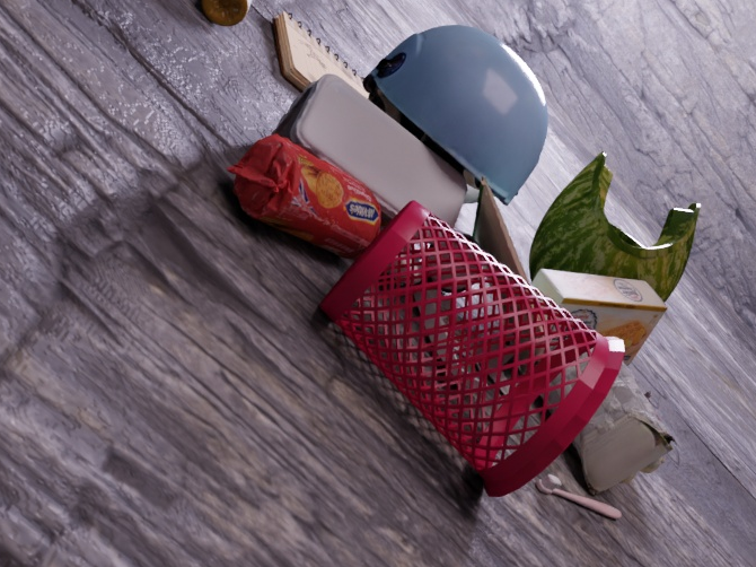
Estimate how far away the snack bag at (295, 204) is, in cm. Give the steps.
Edge pixels: (239, 160), (375, 239)
Physical span parallel to the image plane ≈ 14.7 cm
Span in the image = √((375 − 239)² + (239 − 160)²) = 157 px
Focal length ≈ 1040 px
Depth = focal length × physical span ÷ span in the image = 1040 × 14.7 ÷ 157 = 97.4 cm
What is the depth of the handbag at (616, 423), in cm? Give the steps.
Edge pixels: (612, 385), (661, 463)
Physical span parallel to the image plane ≈ 10.9 cm
Span in the image = √((661 − 612)² + (463 − 385)²) = 92 px
Depth = focal length × physical span ÷ span in the image = 1040 × 10.9 ÷ 92 = 123.2 cm
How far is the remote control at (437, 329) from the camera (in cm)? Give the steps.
Edge pixels: (446, 286), (446, 376)
Physical span parallel to the image plane ≈ 9.5 cm
Span in the image = 376 − 286 = 90 px
Depth = focal length × physical span ÷ span in the image = 1040 × 9.5 ÷ 90 = 109.8 cm
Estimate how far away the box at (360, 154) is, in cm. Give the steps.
Edge pixels: (298, 97), (458, 220)
Physical span parallel to the image plane ≈ 21.3 cm
Span in the image = √((458 − 298)² + (220 − 97)²) = 202 px
Depth = focal length × physical span ÷ span in the image = 1040 × 21.3 ÷ 202 = 109.7 cm
